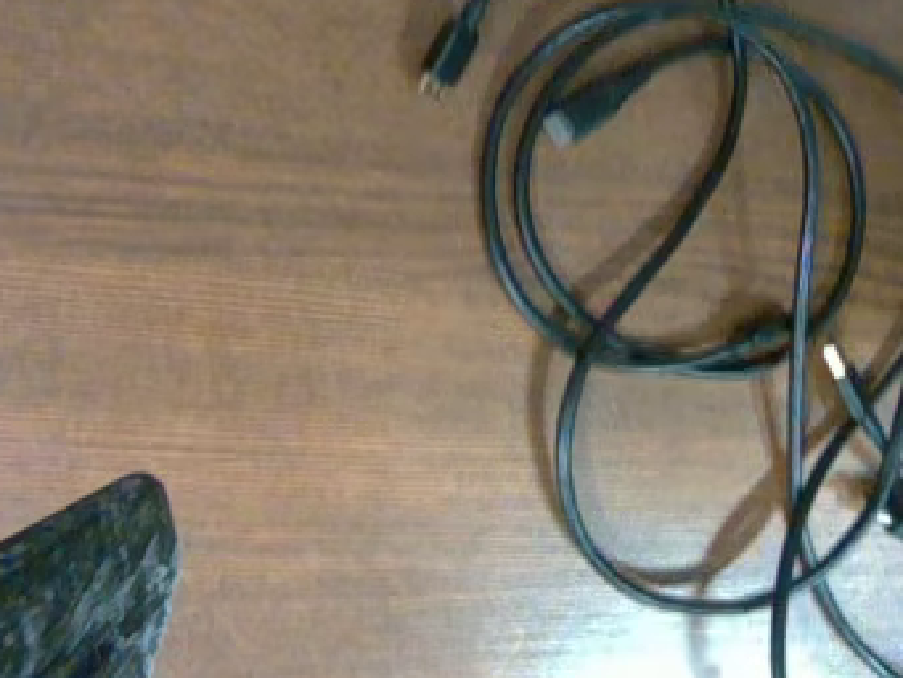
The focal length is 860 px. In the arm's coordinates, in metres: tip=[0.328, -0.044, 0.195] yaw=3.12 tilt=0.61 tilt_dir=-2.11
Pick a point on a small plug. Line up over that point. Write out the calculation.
Small plug: pixel (438, 72)
Where the gripper would land: (372, 363)
Offset right in the picture ≈ 0.020 m
Offset up in the picture ≈ 0.100 m
Picture right, in the arm's axes = (cos(yaw), sin(yaw)) = (cos(3.12), sin(3.12)) = (-1.000, 0.022)
Picture up, in the arm's axes = (-sin(yaw), cos(yaw)) = (-0.022, -1.000)
Move = offset right × picture right + offset up × picture up = 0.020 × (-1.000, 0.022) + 0.100 × (-0.022, -1.000) = (-0.022, -0.100) m
New position = tip + move = (0.328, -0.044) + (-0.022, -0.100) = (0.306, -0.144) m
Distance to move = √((-0.022)² + (-0.100)²) = 0.102 m
Already lined up (within 0.02 m)? 0.102 ≥ 0.02, so no
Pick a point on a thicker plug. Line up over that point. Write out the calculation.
Thicker plug: pixel (562, 125)
Where the gripper would land: (372, 363)
Offset right in the picture ≈ 0.065 m
Offset up in the picture ≈ 0.085 m
Picture right, in the arm's axes = (cos(yaw), sin(yaw)) = (cos(3.12), sin(3.12)) = (-1.000, 0.022)
Picture up, in the arm's axes = (-sin(yaw), cos(yaw)) = (-0.022, -1.000)
Move = offset right × picture right + offset up × picture up = 0.065 × (-1.000, 0.022) + 0.085 × (-0.022, -1.000) = (-0.067, -0.084) m
New position = tip + move = (0.328, -0.044) + (-0.067, -0.084) = (0.261, -0.128) m
Distance to move = √((-0.067)² + (-0.084)²) = 0.107 m
Already lined up (within 0.02 m)? 0.107 ≥ 0.02, so no
